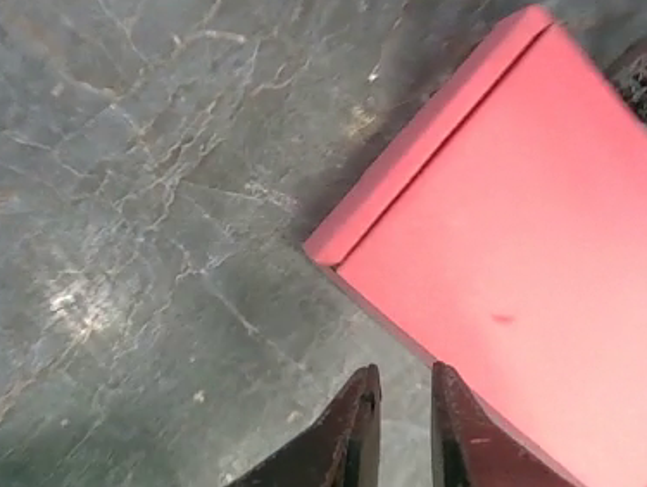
What's the distance from my viewpoint to the point at [102, 194]? Give it in millimetres. Reply in plain English.
=> The camera is 173 millimetres from the point at [102, 194].
Tell me the distance from the viewpoint to the point at [556, 28]. Give it in millimetres. Reply in plain English.
=> The point at [556, 28] sits about 161 millimetres away.
Say how far the point at [33, 170] is from the point at [502, 278]. Give it in millimetres. Reply in plain English.
=> Estimated: 115 millimetres.
